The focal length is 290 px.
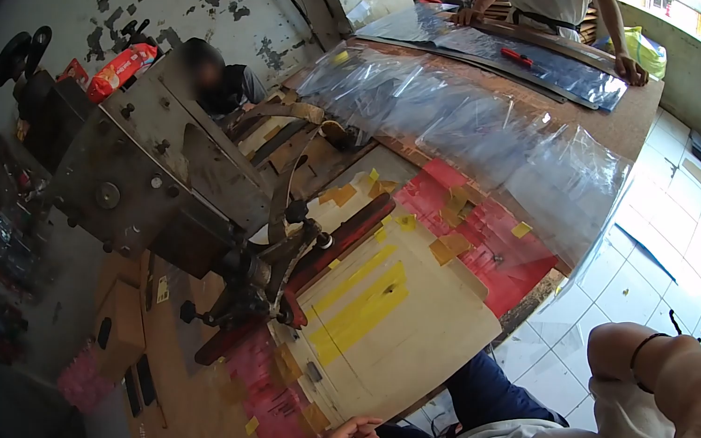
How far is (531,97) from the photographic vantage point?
52.1 cm

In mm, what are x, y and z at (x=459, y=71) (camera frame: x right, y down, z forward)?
(282, -398, 656)

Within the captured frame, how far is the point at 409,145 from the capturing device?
58.6cm

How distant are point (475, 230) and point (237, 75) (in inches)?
45.71

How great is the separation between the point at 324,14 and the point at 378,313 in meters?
1.576

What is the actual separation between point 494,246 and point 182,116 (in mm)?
557

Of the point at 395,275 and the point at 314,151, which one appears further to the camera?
the point at 314,151

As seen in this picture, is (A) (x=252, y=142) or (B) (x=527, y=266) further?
(A) (x=252, y=142)

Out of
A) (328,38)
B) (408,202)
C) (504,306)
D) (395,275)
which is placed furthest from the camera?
(328,38)

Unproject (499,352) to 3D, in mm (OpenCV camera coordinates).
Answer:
(615, 568, 995)

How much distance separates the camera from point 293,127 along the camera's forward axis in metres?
0.853

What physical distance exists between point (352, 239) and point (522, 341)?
0.993m

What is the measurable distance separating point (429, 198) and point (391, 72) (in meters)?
0.438

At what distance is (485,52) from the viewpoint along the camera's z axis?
0.667 metres

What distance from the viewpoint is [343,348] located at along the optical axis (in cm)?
42.4

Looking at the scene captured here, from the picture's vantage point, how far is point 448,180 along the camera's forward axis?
0.503m

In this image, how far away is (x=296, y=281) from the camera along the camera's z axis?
468 millimetres

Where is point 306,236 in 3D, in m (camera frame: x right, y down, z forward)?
(-0.064, 0.025, 0.415)

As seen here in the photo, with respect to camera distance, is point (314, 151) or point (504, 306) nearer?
point (504, 306)

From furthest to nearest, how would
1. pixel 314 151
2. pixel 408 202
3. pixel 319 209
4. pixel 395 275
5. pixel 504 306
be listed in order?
pixel 314 151, pixel 319 209, pixel 408 202, pixel 395 275, pixel 504 306

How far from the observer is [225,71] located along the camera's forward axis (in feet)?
3.373

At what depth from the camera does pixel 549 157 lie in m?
0.420

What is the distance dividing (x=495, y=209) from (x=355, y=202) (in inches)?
10.69
